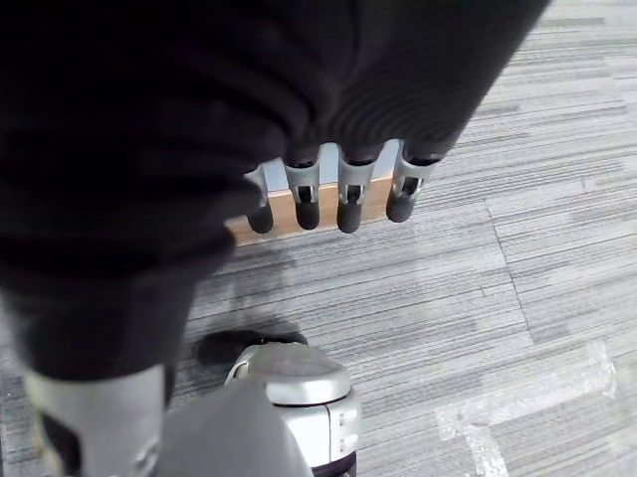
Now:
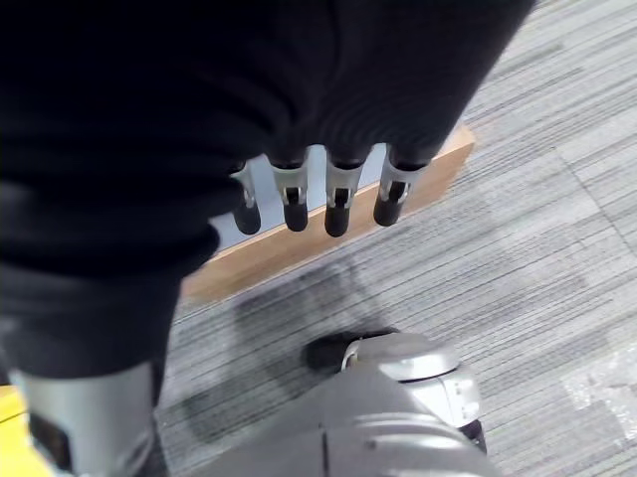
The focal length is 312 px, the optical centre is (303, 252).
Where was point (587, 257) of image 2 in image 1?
[484, 305]
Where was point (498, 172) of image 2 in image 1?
[432, 207]
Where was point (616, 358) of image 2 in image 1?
[484, 399]
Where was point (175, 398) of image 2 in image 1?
hidden
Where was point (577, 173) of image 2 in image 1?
[497, 228]
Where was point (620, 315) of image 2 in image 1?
[497, 363]
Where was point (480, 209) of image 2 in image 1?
[407, 237]
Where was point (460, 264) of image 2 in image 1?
[377, 286]
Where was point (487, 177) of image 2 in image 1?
[421, 209]
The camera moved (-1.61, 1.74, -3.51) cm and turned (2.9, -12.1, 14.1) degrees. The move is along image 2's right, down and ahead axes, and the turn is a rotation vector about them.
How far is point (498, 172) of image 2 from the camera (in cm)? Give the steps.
Match in image 1: (432, 207)
Lens distortion: small
Corrected for the turn = (432, 207) rotated by (-2.9, 12.1, -14.1) degrees = (500, 177)
Shift in y = 177 - 172 = 5 px, too small to triangulate
Estimated depth ~ 56.8 cm
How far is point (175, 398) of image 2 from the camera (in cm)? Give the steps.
Match in image 1: hidden, so can't triangulate
Estimated depth ~ 58.3 cm
